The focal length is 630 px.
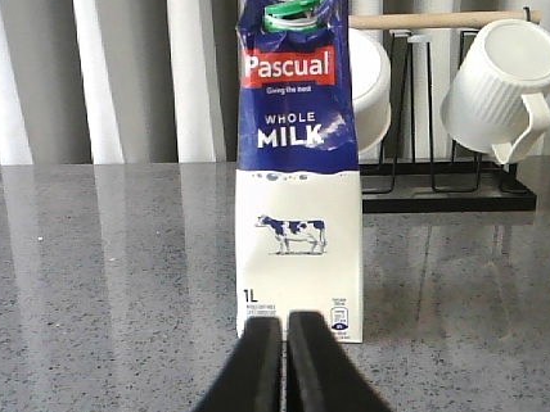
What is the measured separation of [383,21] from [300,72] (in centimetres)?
29.6

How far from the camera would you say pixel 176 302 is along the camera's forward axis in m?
0.434

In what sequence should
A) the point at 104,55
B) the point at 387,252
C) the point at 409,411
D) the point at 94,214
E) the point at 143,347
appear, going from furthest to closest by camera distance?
the point at 104,55
the point at 94,214
the point at 387,252
the point at 143,347
the point at 409,411

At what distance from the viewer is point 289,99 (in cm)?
32.6

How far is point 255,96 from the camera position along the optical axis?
319 mm

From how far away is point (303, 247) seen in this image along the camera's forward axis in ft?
1.124

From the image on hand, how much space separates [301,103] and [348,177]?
0.153ft

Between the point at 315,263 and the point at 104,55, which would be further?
the point at 104,55

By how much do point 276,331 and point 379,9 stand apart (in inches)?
26.29

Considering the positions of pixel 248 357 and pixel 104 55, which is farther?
pixel 104 55

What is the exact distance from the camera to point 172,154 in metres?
0.814

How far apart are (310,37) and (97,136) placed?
52.1 centimetres

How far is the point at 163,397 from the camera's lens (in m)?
0.334

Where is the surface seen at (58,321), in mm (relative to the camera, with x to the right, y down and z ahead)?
(-140, 75, 416)

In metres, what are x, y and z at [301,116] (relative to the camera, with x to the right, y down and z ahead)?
(0.014, -0.047, 0.328)

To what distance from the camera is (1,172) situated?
768mm

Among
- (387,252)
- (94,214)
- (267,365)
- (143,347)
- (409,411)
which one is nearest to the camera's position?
(267,365)

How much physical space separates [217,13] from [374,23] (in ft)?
0.743

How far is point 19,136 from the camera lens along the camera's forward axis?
78.4cm

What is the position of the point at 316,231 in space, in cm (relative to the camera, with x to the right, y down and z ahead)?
(2.3, 1.4, 34.0)

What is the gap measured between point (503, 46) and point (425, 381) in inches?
12.27

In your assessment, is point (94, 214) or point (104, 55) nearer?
point (94, 214)

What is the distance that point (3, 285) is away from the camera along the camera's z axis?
0.471 metres
